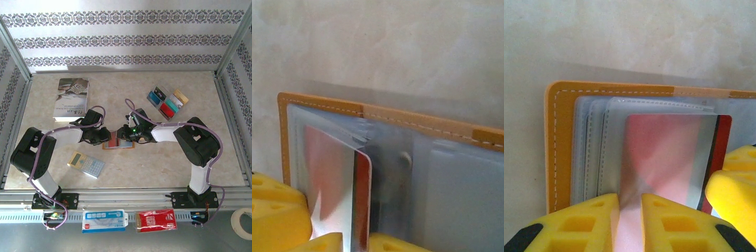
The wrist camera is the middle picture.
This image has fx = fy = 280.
To point right at the holder at [425, 120], I need to shift 0.9 inches right and 1.5 inches up.
The holder at [425, 120] has a depth from the camera of 3.6 inches.
